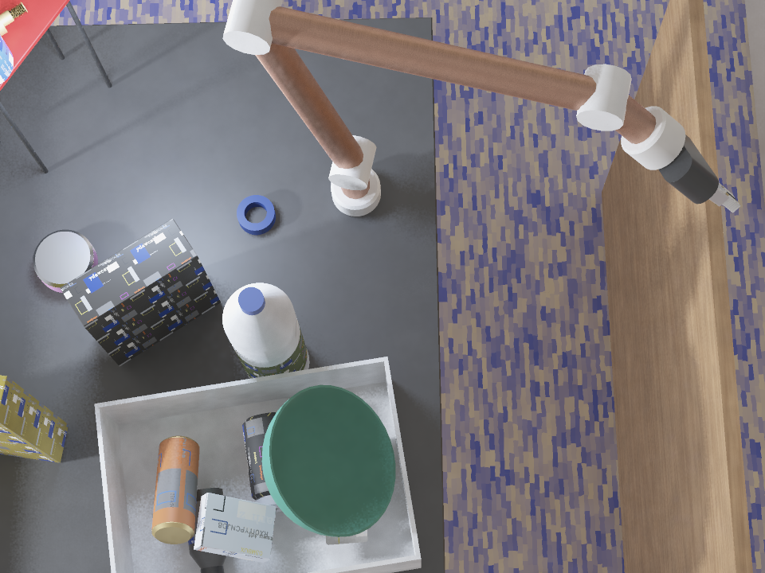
Operator: What's the z-distance of the box located at (235,528) from the camera?
Robot: 5.7 ft
Operator: The spot at (131,196) further away than the spot at (610,496)? True or false?
Robot: false
Operator: Between the spot at (658,453) and the can located at (176,490), which is further from where the shot was taken?
Robot: the spot at (658,453)
Operator: From the camera, how far is the spot at (237,127)?
Robot: 6.5 ft
Operator: Distance from camera: which is greater, the spot at (445,137) or the spot at (335,327)?
Robot: the spot at (445,137)
